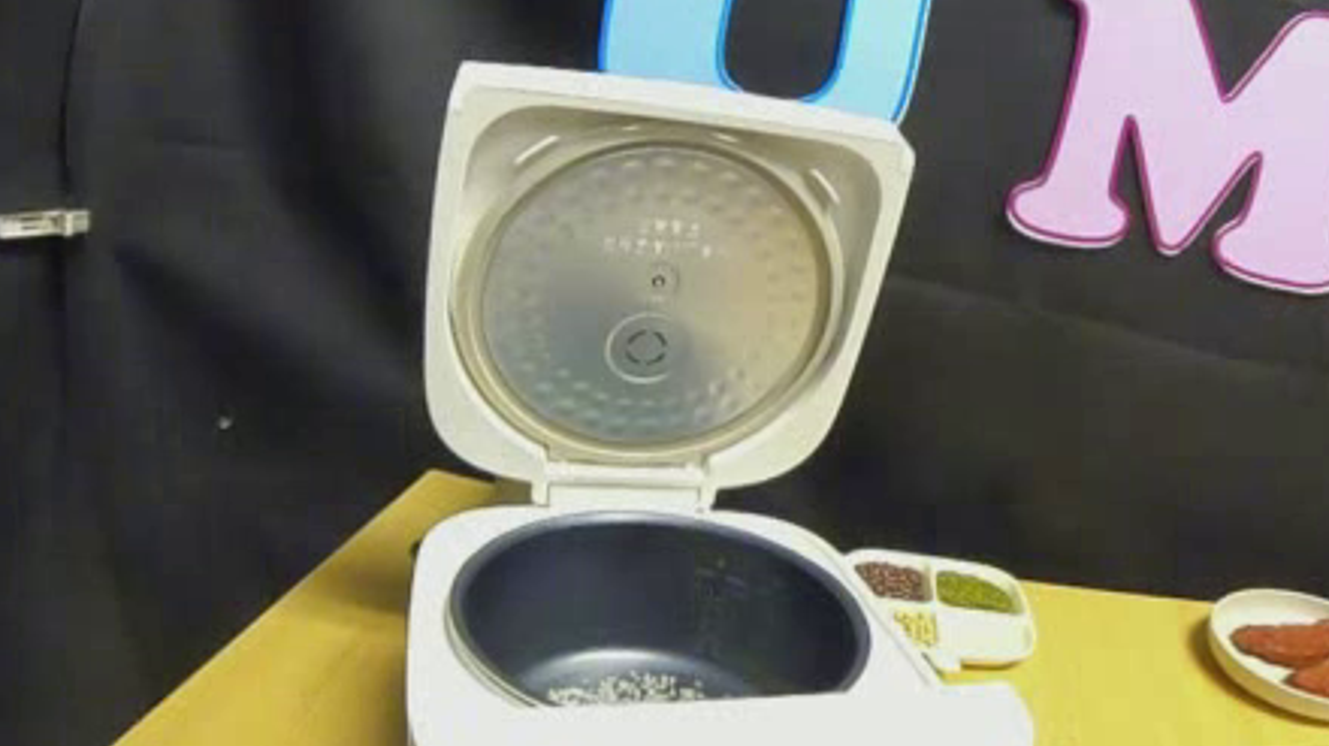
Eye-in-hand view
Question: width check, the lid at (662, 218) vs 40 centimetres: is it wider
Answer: Nope.

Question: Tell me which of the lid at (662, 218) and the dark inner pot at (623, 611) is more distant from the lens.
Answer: The dark inner pot.

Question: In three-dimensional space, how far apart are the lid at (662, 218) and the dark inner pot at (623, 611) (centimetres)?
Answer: 25.9 centimetres.

